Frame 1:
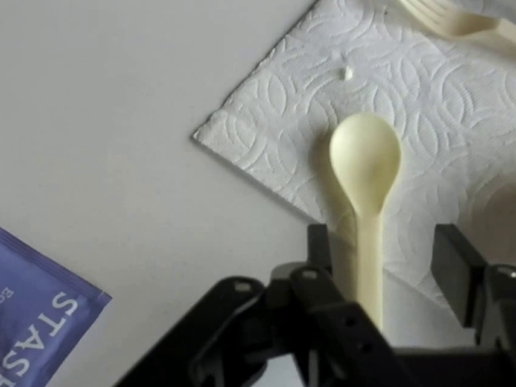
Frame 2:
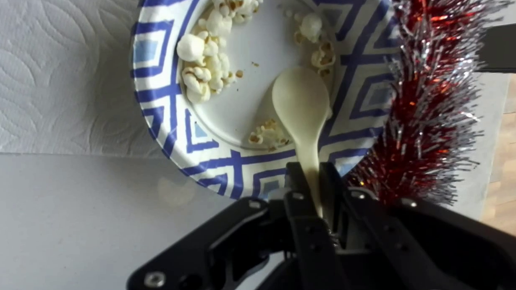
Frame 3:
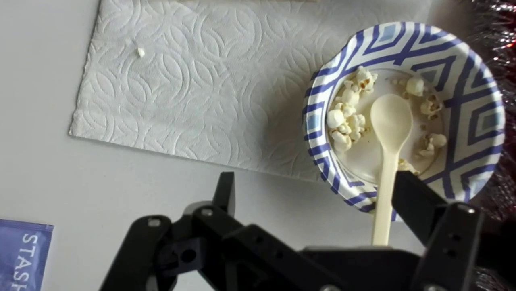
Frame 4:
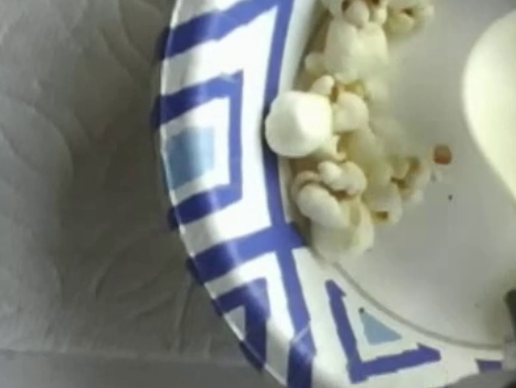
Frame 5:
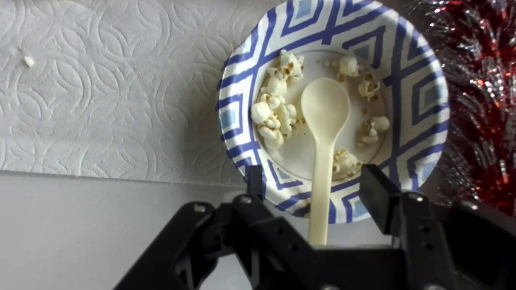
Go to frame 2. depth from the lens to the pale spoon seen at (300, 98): 0.19 m
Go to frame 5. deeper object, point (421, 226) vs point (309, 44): point (309, 44)
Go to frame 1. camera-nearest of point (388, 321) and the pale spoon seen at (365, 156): point (388, 321)
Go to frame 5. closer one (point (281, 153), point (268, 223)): point (268, 223)
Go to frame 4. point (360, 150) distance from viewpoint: 0.21 m
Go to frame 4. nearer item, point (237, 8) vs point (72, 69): point (237, 8)
